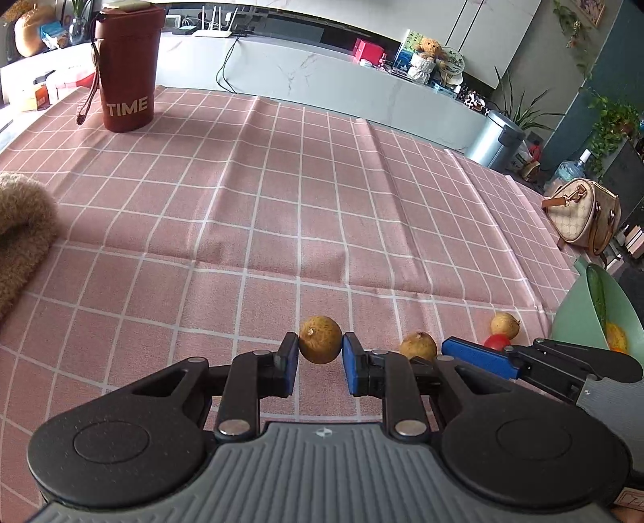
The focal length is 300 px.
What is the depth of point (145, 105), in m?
0.268
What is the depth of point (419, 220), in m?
0.309
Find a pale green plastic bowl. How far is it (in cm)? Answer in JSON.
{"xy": [580, 314], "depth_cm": 20.0}
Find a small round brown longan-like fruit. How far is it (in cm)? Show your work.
Position in the image: (320, 340)
Edge pixels: (320, 316), (320, 364)
Size in pixels = 364 - 316 = 48 px
Real size ~ 2.4 cm
Distance from the camera = focal length * real size / size in pixels = 300 * 2.4 / 48 = 15.0 cm
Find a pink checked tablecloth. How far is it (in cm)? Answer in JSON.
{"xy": [281, 209], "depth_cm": 25.5}
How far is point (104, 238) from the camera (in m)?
0.183
